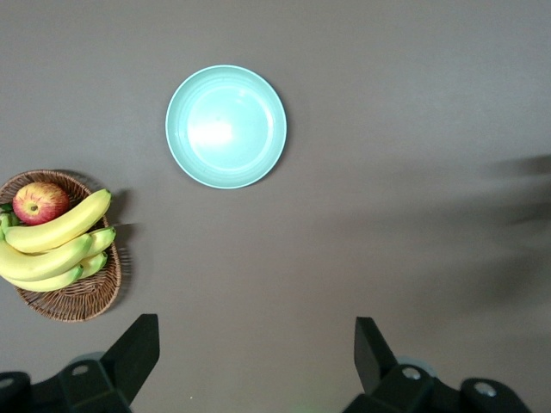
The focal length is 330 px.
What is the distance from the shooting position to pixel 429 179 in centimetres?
58.3

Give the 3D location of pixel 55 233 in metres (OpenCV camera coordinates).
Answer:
(-0.351, 0.037, 0.521)

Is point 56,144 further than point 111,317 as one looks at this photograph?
No

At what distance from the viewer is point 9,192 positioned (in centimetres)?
56.5

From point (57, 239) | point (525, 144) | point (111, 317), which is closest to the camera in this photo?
point (57, 239)

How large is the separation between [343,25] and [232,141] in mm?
261

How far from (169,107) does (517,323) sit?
74.6 centimetres

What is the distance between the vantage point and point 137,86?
1.835 ft

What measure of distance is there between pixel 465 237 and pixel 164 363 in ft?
2.042

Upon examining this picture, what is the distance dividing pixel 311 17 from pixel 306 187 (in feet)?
0.906

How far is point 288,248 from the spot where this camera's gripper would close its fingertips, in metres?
0.446

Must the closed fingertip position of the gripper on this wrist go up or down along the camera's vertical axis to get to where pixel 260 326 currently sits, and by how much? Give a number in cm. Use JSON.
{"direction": "down", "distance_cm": 16.1}

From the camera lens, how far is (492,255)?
607mm

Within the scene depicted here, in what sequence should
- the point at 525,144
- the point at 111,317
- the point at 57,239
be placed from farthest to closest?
the point at 111,317 > the point at 525,144 > the point at 57,239

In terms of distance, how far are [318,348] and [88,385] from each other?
1.983 ft

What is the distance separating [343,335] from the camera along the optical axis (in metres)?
0.640

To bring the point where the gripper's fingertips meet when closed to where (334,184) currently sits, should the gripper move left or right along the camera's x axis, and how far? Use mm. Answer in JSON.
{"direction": "right", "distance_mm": 109}

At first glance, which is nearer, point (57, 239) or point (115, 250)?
point (57, 239)

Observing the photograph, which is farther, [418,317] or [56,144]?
[418,317]

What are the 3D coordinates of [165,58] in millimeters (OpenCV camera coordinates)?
(-187, -251, 551)

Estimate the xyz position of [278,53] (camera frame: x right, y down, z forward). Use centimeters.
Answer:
(0.0, -25.8, 54.7)

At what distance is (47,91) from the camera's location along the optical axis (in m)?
0.563

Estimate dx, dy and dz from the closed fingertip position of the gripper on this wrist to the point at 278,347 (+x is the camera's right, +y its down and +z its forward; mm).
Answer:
(11, 204, 483)

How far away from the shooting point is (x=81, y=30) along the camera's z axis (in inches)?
21.42

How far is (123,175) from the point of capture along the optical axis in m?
0.588

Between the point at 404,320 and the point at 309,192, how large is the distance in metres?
0.307

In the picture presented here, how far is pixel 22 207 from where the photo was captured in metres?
0.528
